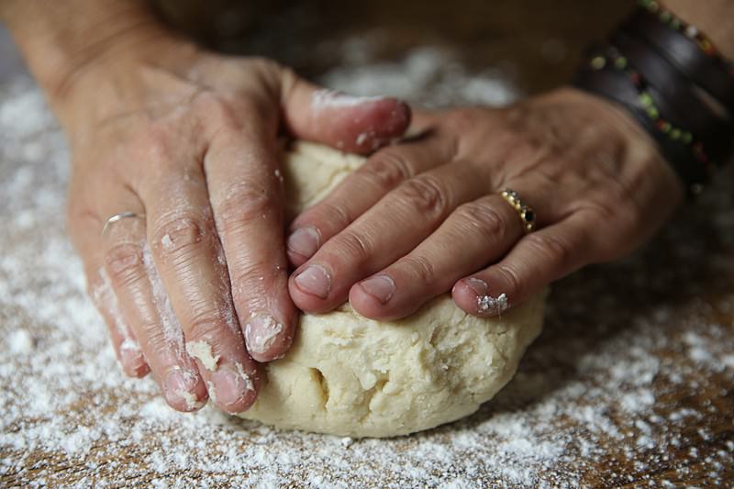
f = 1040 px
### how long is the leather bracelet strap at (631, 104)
roughly 7 centimeters

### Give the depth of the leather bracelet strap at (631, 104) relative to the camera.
roughly 40 centimeters

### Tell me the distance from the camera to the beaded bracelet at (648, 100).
roughly 40 centimeters

